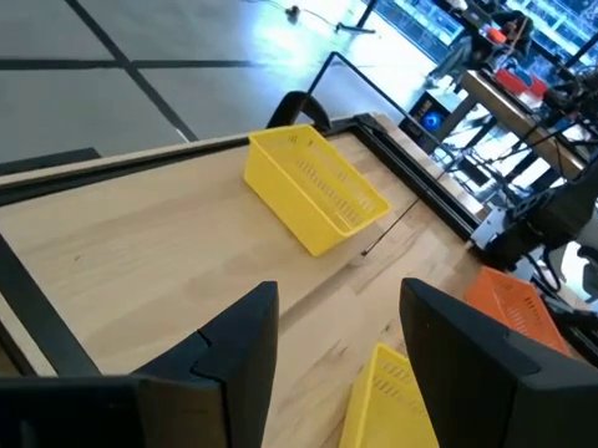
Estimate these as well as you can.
I'd like the distance from the camera to the point at (244, 248).
=> ~407 mm
How far apart are the point at (385, 361) and the point at (244, 248) in real space, point to point?
=> ~177 mm
the point at (156, 171) or the point at (525, 429) nearer to camera
=> The point at (525, 429)
dist the point at (156, 171) to the point at (430, 247)?
=> ~446 mm
From the camera, how far is the point at (239, 234)?
=> ~416 mm
